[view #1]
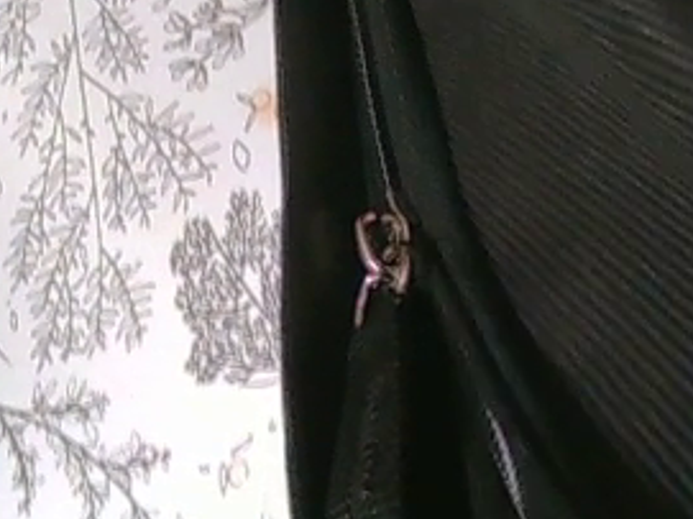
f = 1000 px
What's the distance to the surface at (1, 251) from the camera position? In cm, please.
approx. 30.5 cm

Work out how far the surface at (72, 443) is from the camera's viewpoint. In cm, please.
approx. 27.1 cm

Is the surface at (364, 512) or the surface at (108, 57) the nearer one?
the surface at (364, 512)

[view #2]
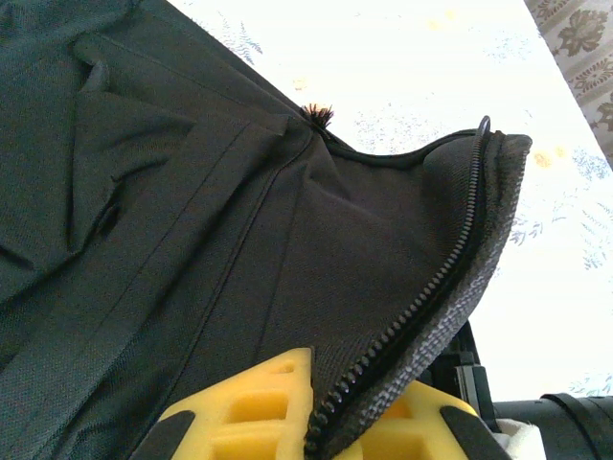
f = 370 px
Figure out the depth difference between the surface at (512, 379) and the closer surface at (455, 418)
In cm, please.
approx. 34.5 cm

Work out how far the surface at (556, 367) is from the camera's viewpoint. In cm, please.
approx. 43.1 cm

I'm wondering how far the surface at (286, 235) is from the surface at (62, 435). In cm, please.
approx. 16.4 cm

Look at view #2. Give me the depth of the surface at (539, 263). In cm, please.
approx. 46.2 cm

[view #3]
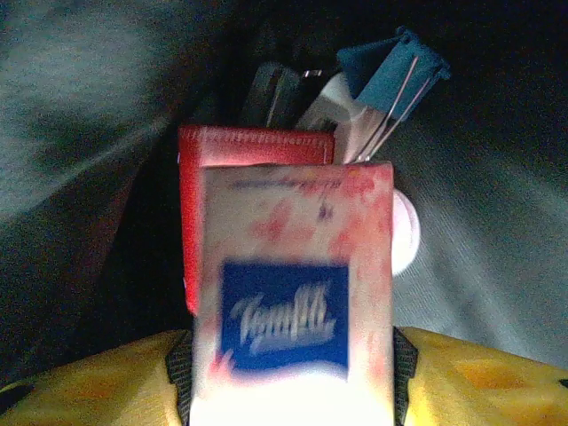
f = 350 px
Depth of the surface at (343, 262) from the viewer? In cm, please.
approx. 8.1 cm

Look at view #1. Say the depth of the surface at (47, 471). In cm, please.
approx. 27.2 cm

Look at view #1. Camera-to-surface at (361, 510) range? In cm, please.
approx. 9.0 cm

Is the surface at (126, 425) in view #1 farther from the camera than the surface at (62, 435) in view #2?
yes

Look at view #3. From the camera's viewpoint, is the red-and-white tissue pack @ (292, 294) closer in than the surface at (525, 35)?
yes

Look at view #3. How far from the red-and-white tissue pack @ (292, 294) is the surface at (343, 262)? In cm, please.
approx. 1.4 cm

